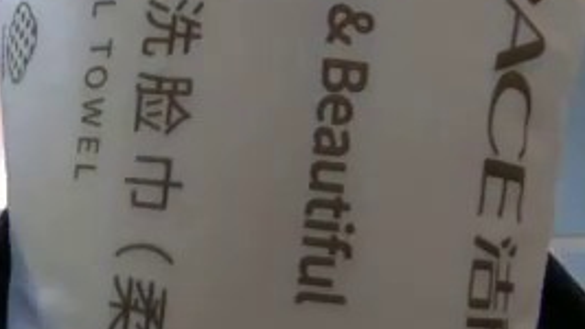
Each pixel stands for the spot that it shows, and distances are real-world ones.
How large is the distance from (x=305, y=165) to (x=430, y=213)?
1.4 cm

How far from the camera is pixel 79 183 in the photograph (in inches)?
3.09

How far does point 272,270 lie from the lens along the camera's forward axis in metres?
0.08

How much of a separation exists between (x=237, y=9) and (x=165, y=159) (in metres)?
0.02

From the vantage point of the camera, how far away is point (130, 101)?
0.08 meters

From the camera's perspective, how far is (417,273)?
0.253 ft

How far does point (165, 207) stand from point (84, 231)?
0.033 feet

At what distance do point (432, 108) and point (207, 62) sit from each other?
0.079 ft

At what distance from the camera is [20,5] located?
0.08 metres

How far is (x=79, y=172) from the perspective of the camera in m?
0.08

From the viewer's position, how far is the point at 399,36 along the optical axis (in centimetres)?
7.7

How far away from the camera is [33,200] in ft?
0.27

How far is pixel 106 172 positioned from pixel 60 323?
0.70 inches

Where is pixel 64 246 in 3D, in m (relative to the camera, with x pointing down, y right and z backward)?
(0.009, -0.026, -0.079)

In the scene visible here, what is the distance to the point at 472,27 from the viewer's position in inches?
3.13

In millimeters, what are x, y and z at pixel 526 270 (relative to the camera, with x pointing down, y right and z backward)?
(12, 26, -85)

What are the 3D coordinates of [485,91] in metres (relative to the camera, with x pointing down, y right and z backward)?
(-0.008, 0.020, -0.080)
